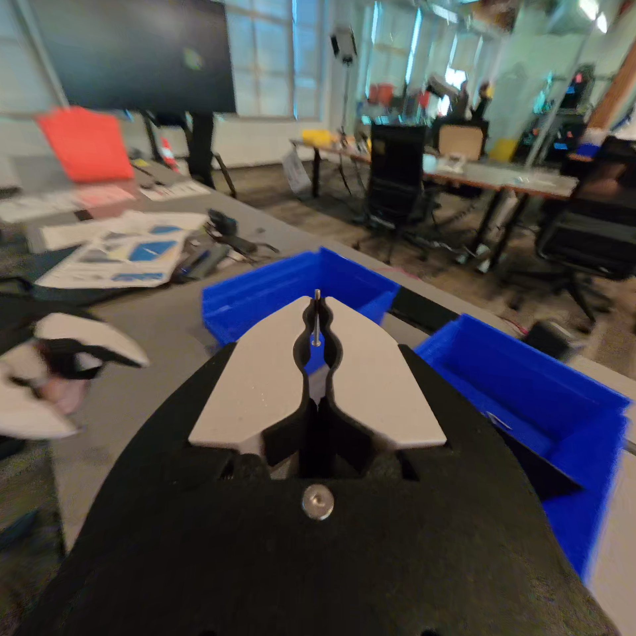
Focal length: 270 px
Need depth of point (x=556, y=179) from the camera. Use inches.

80.0

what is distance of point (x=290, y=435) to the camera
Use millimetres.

70

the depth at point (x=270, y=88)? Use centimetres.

485.9

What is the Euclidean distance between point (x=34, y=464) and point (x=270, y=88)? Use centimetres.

611.3

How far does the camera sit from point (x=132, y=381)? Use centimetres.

42.3

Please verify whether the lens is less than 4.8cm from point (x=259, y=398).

No

